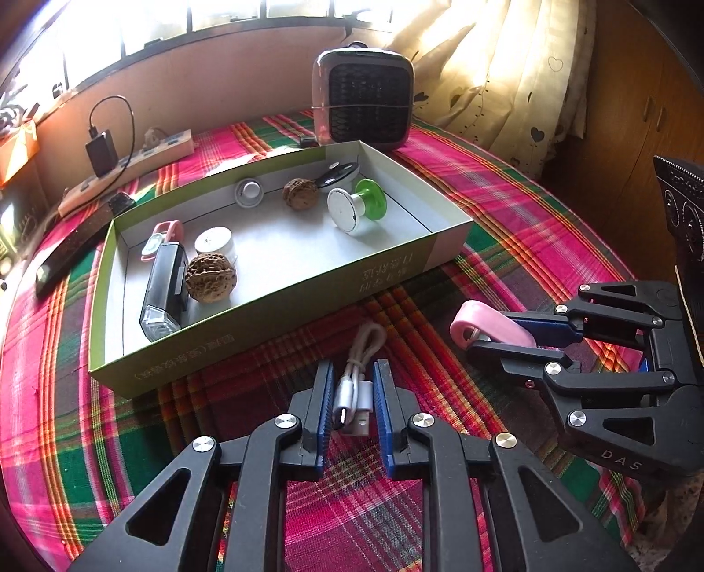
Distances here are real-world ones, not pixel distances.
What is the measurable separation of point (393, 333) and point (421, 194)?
115 millimetres

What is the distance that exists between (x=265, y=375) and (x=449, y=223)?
157mm

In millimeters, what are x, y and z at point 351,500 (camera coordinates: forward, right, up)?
(96, 0, -88)

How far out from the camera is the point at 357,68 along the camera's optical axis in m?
0.209

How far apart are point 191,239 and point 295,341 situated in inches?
5.06

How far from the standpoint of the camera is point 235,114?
0.405 metres

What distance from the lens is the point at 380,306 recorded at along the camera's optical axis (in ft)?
0.525

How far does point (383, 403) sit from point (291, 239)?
140 millimetres

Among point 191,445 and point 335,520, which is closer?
point 191,445

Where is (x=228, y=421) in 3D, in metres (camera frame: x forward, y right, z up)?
(0.113, -0.060, -0.060)

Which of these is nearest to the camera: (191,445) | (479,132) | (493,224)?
(191,445)

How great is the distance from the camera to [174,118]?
1.134 ft

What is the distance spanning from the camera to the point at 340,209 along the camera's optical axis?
0.602ft

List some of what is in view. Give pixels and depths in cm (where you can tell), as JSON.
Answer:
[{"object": "charger", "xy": [102, 154]}, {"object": "green cardboard box", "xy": [282, 326], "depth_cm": 13.4}, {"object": "small fan heater", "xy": [363, 101], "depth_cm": 24.0}, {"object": "coiled white USB cable", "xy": [357, 387]}, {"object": "curtain", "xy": [506, 79]}, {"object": "dark phone", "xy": [79, 247]}]

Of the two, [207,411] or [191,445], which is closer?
[191,445]

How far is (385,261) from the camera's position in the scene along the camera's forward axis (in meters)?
0.140

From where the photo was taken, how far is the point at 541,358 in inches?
3.90

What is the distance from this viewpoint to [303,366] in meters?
0.135
